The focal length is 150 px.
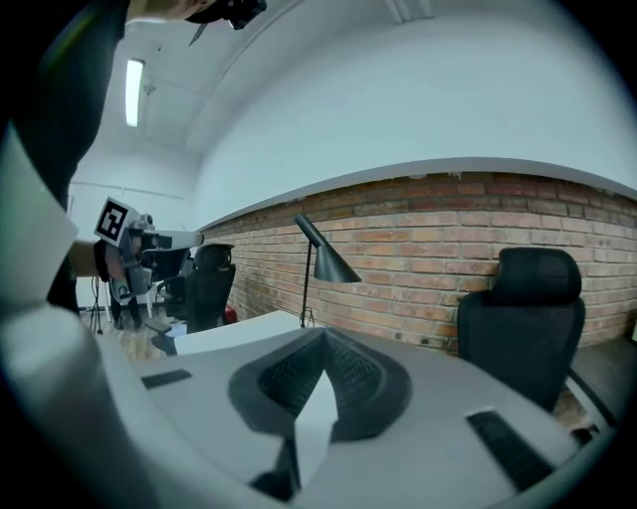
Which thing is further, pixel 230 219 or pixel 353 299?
pixel 230 219

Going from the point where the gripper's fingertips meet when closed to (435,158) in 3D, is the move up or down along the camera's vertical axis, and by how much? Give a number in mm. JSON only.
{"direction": "up", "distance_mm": 358}

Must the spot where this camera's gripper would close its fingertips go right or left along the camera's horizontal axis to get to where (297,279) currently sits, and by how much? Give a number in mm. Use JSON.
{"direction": "left", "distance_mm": 150}

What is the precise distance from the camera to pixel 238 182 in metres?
1.136

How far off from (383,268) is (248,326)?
2.256ft

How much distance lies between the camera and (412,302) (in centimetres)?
52.4

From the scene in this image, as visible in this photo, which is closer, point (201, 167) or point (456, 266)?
point (456, 266)

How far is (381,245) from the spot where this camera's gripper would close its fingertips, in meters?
0.568

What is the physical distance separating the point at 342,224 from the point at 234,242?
1.207 metres

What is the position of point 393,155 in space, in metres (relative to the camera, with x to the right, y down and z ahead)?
(0.248, -0.345, 0.454)

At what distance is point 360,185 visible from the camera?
669mm

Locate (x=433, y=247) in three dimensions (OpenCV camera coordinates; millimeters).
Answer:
(413, -20, 495)

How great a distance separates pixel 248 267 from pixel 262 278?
235mm

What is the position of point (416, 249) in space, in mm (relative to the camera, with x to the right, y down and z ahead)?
(359, -13, 531)

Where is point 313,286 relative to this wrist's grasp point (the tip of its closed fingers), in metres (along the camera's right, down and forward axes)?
(-0.051, 0.133, 0.691)

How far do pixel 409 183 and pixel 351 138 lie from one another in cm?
31.0

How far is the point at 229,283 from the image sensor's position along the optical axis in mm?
1052

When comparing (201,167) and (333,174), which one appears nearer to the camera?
(333,174)

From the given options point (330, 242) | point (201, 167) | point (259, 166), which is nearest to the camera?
point (330, 242)

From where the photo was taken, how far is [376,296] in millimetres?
607

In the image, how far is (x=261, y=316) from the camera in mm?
785

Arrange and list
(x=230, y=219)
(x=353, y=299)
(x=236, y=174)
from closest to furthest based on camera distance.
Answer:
(x=353, y=299) → (x=236, y=174) → (x=230, y=219)

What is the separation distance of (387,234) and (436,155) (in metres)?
0.345

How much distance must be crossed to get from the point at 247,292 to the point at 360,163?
1.270m

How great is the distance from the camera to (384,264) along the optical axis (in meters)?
0.597

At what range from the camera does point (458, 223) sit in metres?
0.443

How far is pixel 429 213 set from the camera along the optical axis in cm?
50.5
